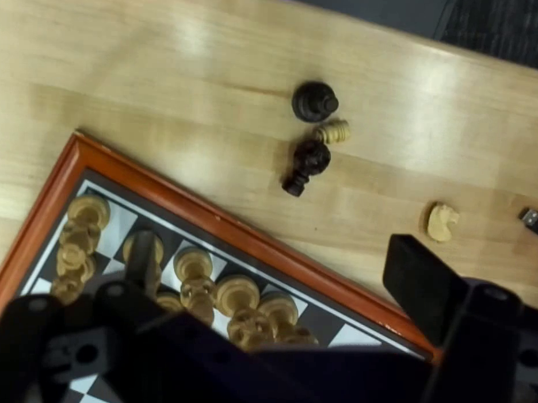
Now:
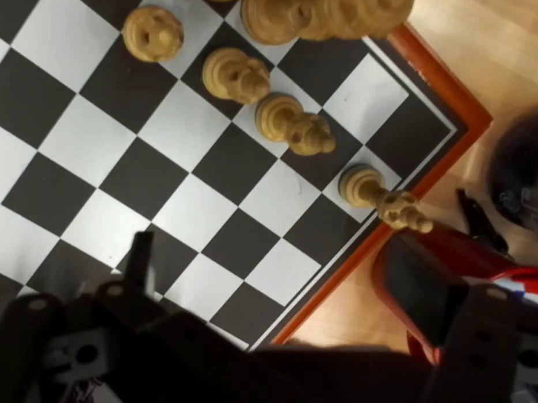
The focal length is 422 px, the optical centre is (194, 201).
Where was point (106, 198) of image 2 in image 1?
out of view
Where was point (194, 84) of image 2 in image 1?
hidden
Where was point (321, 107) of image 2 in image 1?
hidden
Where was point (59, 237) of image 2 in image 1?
out of view
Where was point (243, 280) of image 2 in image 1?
out of view
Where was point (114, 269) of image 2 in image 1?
out of view
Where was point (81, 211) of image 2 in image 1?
out of view
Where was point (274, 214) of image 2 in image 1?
out of view
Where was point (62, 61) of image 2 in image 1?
hidden
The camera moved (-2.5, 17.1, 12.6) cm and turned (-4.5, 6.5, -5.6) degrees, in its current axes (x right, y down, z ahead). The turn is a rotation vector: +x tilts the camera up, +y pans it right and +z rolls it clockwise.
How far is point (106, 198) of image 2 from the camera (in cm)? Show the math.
In image 1: out of view, so can't triangulate
Depth by eye ≈ 25.3 cm
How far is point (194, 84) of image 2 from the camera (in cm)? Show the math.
In image 1: hidden, so can't triangulate
Depth by eye ≈ 23.7 cm
